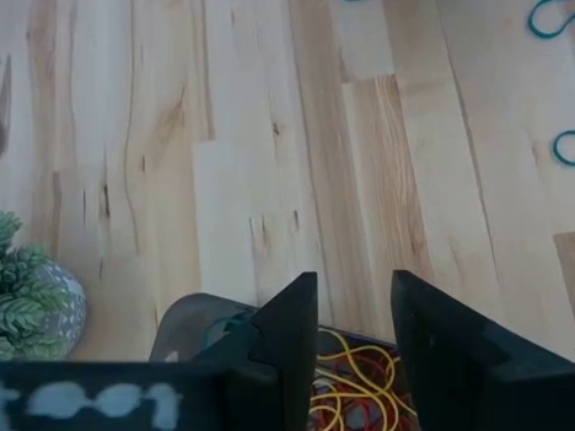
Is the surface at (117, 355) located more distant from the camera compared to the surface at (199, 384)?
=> Yes
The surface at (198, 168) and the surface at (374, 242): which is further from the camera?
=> surface at (198, 168)
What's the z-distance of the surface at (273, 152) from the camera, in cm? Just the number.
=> 32.7
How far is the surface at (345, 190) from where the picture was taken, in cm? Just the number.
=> 30.7
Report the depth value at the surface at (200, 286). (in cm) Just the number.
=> 31.7
